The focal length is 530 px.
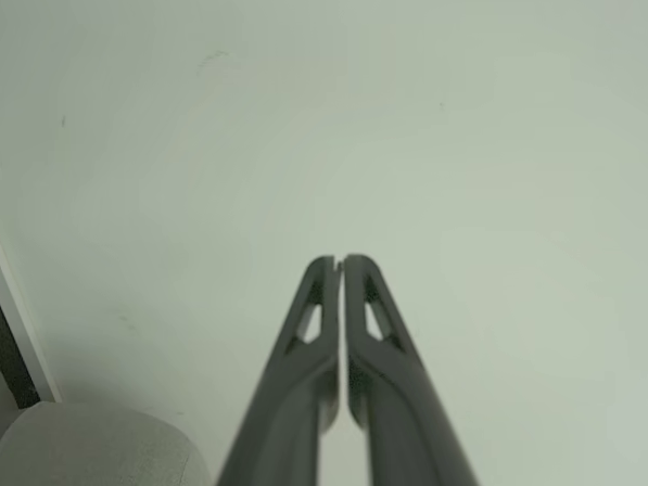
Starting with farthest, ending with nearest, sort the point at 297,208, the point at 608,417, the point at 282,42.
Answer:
the point at 608,417
the point at 297,208
the point at 282,42

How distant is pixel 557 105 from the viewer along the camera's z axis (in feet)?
1.830

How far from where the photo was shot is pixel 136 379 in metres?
0.805

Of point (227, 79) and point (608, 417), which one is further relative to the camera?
point (608, 417)

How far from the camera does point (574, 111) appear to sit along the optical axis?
1.841 ft

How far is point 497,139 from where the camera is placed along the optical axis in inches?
22.88

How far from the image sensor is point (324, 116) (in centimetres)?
57.1

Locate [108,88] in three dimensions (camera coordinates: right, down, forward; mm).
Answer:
(-230, -166, 559)

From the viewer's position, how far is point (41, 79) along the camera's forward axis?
55.5 centimetres

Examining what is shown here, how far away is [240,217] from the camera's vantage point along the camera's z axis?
64.2 centimetres

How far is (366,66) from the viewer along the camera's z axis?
54.0 cm

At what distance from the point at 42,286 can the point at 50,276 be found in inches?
0.91

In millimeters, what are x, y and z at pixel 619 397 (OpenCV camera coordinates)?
(446, 233, 793)

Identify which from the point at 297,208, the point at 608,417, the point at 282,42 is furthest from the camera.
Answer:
the point at 608,417

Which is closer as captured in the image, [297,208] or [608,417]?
[297,208]

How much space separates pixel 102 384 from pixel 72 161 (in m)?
0.377

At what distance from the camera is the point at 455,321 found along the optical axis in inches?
28.54

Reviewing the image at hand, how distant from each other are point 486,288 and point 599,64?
299mm

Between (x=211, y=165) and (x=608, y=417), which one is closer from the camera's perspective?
(x=211, y=165)

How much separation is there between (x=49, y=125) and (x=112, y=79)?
0.318 feet

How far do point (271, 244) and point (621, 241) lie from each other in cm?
43.2

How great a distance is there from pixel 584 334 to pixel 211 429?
1.918 ft

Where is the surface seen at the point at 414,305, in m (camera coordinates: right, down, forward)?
(0.120, 0.082, 0.708)
